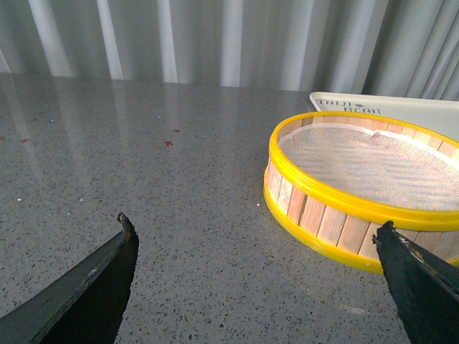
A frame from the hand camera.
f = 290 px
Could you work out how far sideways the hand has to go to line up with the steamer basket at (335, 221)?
79 mm right

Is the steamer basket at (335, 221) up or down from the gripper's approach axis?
down

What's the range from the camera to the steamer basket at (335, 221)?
237 mm

